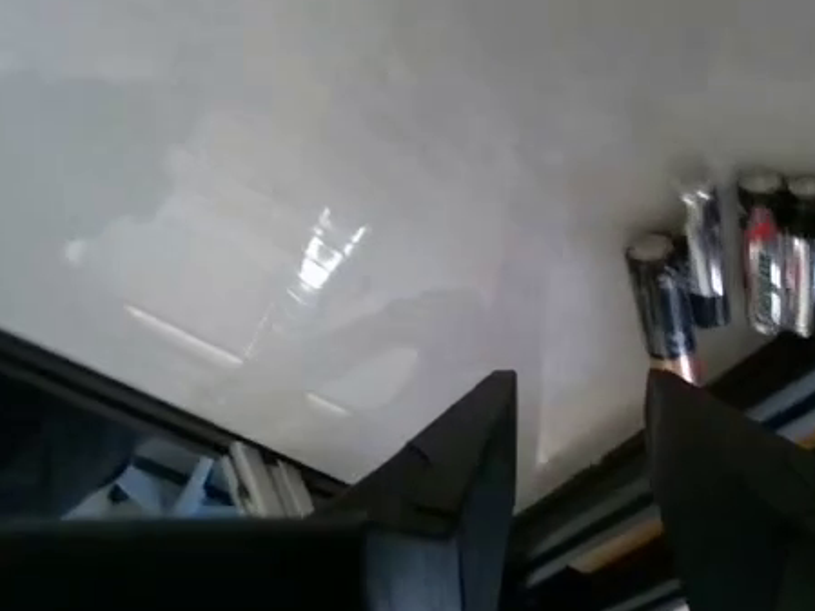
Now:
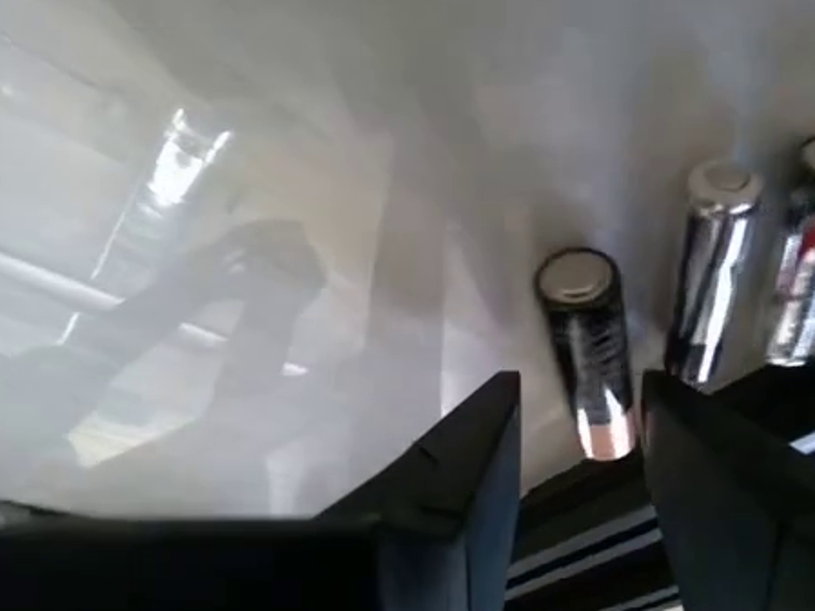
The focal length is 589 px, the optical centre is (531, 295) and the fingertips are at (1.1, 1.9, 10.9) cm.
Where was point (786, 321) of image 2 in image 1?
[755, 293]
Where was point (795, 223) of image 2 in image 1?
[744, 224]
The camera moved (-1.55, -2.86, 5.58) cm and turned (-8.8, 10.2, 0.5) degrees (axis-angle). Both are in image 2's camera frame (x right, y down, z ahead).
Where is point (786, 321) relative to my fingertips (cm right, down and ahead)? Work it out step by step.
Same point in image 1: (755, 293)
Lens distortion: small
Corrected for the turn = (755, 293) rotated by (8.8, -10.2, -0.5) degrees = (643, 202)
Disparity in x = 643 - 786 = -143 px
Pixels from centre = 643 - 531 = 112 px
Depth = (focal length * move right - pixels from centre * move ahead) / disparity = (589 * (-1.55) - 112 * 5.58) / (-143) = (-912.95 - 624.96) / (-143) = -1537.91 / (-143) = 10.8 cm
Right of the camera = (x - centre x) * depth / focal length = (786 - 531) * 10.8 / 589 = 4.7 cm
Down from the camera = (y - centre y) * depth / focal length = (321 - 295) * 10.8 / 589 = 0.5 cm
From the fingertips = (right, down, depth) - fingertips = (4.7, 0.5, 10.8) - (1.1, 1.9, 10.9) = (3.6, -1.4, -0.1) cm
Between the fingers? maybe
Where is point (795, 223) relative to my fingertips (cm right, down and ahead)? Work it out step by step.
Same point in image 1: (744, 224)
Lens distortion: small
Corrected for the turn = (744, 224) rotated by (8.8, -10.2, -0.5) degrees = (635, 134)
Disparity in x = 635 - 795 = -160 px
Pixels from centre = 635 - 531 = 104 px
Depth = (focal length * move right - pixels from centre * move ahead) / disparity = (589 * (-1.55) - 104 * 5.58) / (-160) = (-912.95 - 580.32) / (-160) = -1493.27 / (-160) = 9.3 cm
Right of the camera = (x - centre x) * depth / focal length = (795 - 531) * 9.3 / 589 = 4.2 cm
Down from the camera = (y - centre y) * depth / focal length = (223 - 295) * 9.3 / 589 = -1.1 cm
From the fingertips = (right, down, depth) - fingertips = (4.2, -1.1, 9.3) - (1.1, 1.9, 10.9) = (3.1, -3.0, -1.6) cm
Between the fingers? no
